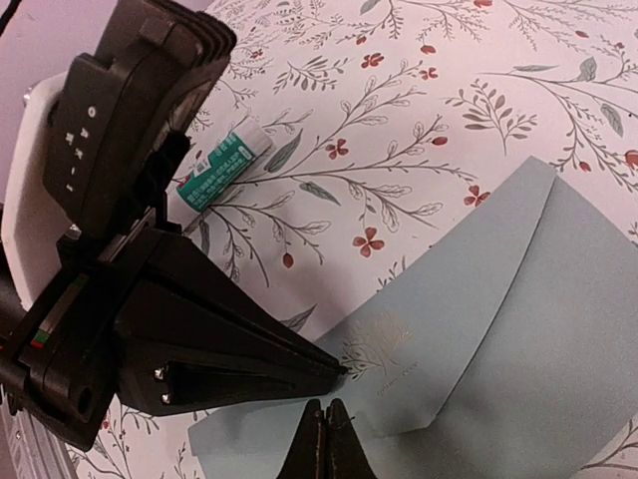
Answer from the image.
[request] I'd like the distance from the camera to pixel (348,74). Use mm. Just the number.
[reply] 214
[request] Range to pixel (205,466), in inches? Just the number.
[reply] 5
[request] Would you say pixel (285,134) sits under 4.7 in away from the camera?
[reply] No
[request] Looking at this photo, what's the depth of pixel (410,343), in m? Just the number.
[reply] 0.13
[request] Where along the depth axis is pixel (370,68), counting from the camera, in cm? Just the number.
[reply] 21
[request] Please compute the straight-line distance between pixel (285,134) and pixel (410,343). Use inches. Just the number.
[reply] 6
